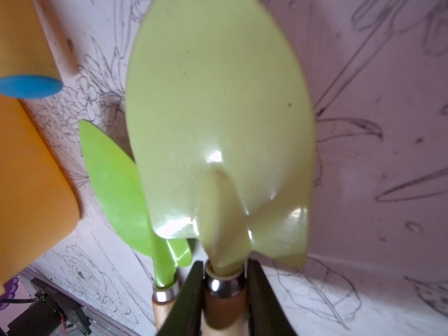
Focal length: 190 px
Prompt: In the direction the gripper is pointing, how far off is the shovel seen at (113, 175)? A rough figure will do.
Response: 3 cm

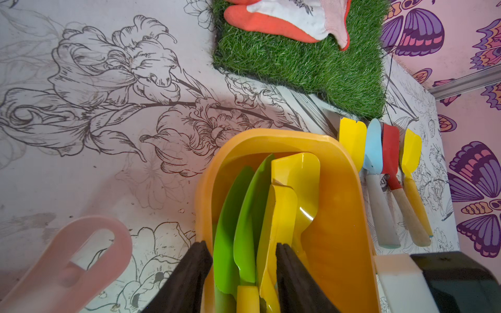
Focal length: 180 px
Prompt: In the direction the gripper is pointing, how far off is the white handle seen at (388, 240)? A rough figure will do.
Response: 11 cm

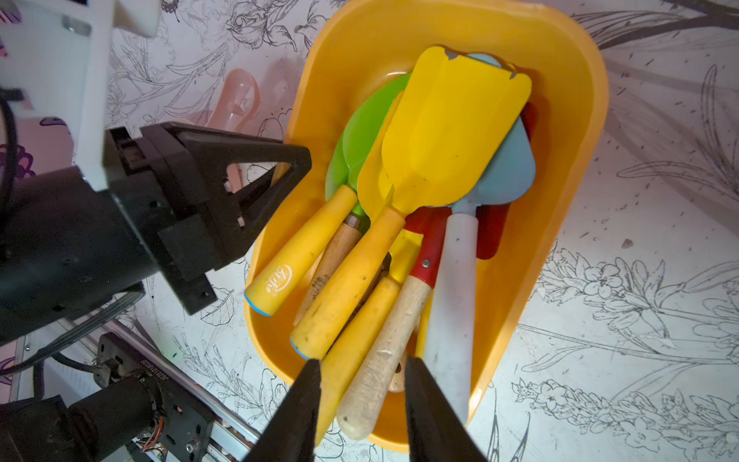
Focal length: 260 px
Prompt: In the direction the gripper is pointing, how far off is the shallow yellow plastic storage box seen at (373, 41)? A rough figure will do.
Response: 15 cm

